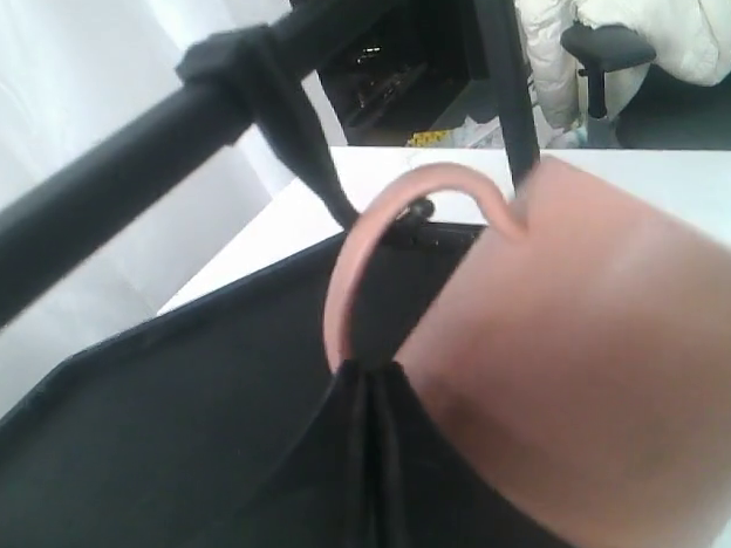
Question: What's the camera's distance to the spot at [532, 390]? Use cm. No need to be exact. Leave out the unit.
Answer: 11

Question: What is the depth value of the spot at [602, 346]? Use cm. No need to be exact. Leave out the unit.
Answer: 11

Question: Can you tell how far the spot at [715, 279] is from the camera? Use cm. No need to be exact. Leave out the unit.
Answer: 11

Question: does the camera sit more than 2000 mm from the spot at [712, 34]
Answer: No

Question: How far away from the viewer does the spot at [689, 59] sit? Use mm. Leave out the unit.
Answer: 1063

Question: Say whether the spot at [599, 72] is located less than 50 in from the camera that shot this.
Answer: Yes

